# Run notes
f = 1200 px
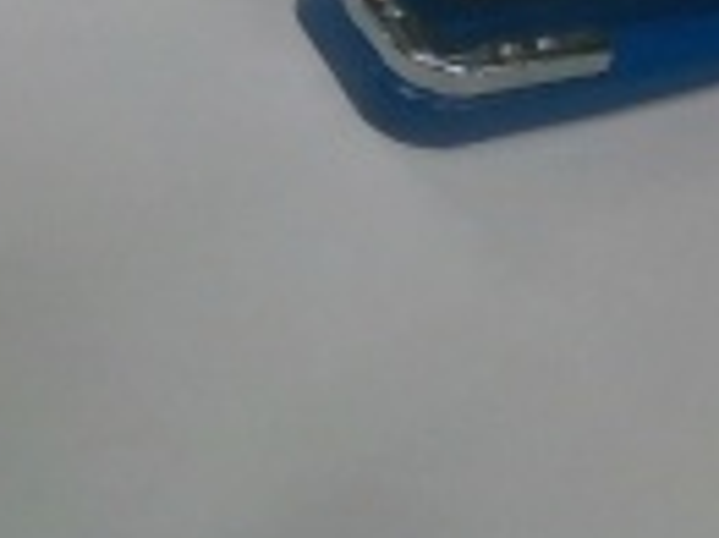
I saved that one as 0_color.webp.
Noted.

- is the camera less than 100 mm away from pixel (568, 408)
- No
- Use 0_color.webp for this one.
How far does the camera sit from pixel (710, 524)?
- 192 mm
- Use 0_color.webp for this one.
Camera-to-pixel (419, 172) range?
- 234 mm
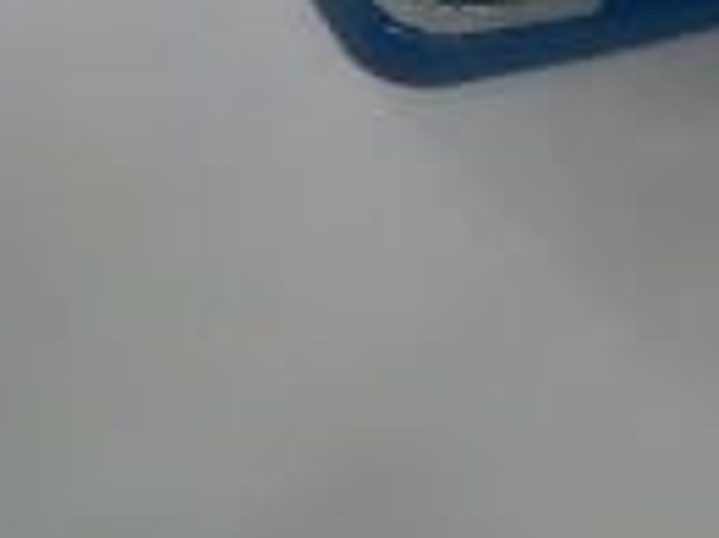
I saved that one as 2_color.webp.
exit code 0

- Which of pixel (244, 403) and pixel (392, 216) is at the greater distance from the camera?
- Pixel (392, 216)
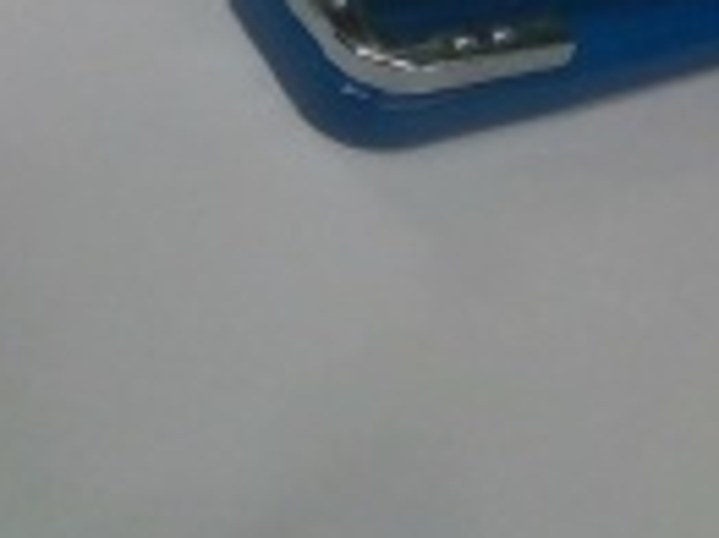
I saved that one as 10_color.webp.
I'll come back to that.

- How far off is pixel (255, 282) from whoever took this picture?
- 192 mm
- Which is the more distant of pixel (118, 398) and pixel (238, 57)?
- Pixel (238, 57)
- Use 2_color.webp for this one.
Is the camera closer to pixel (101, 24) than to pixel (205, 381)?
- No
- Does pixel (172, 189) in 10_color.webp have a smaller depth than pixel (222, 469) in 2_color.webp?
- No
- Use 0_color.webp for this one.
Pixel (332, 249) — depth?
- 216 mm
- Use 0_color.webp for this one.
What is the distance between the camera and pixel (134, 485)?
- 176 mm
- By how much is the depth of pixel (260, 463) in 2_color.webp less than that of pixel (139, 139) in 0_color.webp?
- 53 mm
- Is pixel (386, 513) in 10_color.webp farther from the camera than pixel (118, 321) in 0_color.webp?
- No
